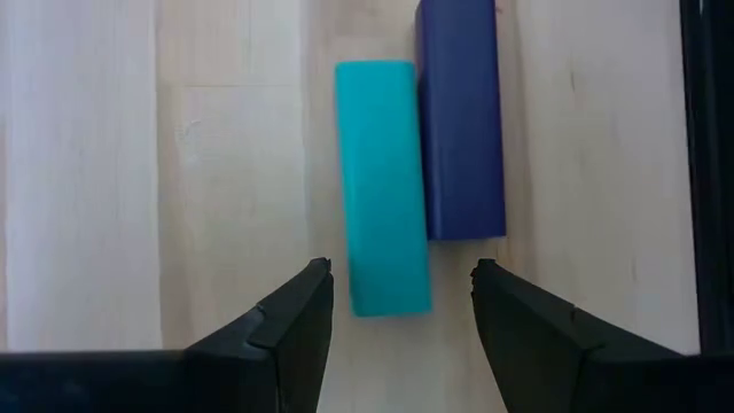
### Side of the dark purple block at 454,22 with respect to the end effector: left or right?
right

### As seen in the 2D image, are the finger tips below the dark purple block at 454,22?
yes

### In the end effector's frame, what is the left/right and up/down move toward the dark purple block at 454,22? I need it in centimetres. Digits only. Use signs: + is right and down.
[2, -7]

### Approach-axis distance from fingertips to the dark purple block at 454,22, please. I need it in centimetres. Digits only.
3

